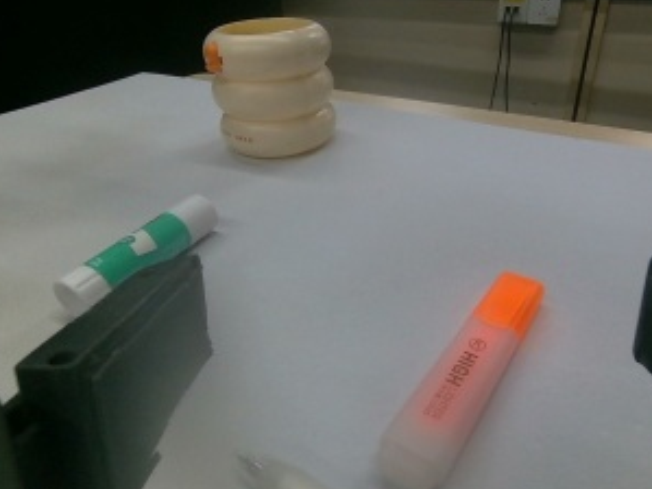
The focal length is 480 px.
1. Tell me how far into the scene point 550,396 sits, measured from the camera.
About 185 mm
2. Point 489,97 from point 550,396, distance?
About 1462 mm
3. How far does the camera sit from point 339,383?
About 204 mm
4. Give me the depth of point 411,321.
About 230 mm
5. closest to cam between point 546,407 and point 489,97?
Point 546,407
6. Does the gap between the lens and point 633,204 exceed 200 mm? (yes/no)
Yes
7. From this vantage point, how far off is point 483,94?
About 1481 mm
